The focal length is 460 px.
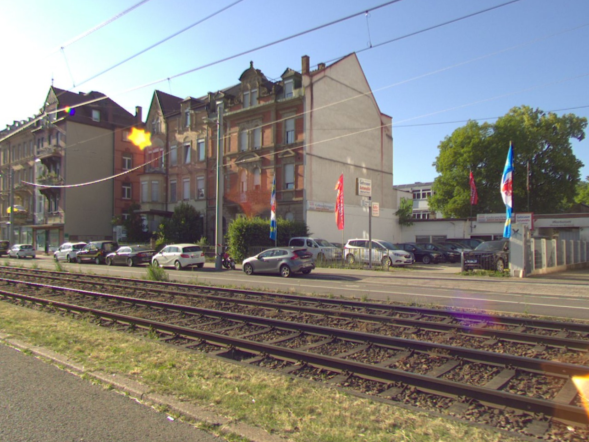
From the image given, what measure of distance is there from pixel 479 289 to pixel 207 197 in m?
31.5

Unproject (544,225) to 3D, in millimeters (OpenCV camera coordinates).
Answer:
(21408, 391, 38835)

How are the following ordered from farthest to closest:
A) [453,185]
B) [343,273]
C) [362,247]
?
[453,185]
[362,247]
[343,273]

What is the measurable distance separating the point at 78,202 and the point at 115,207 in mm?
4245

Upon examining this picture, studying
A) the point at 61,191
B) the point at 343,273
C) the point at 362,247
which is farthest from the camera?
the point at 61,191

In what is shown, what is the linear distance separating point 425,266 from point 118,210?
131 feet

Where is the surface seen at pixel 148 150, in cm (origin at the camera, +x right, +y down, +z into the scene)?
(-1630, -764, 5145)

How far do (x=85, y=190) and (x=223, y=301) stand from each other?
4796cm

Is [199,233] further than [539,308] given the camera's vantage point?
Yes

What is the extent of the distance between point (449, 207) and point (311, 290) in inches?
1767

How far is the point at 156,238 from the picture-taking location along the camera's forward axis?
4603 cm

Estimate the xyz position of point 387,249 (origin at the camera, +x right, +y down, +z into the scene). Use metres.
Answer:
(5.59, 1.67, 27.49)

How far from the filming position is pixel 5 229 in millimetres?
63689

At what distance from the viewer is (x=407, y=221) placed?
153 feet

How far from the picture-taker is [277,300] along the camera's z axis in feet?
38.7

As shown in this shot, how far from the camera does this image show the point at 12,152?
63137 millimetres

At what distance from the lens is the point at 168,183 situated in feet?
160

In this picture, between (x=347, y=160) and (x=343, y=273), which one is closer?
(x=343, y=273)

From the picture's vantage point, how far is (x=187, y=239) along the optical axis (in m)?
43.0

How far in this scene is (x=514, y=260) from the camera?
789 inches

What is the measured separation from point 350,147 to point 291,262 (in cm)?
2117

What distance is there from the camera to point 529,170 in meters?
56.9
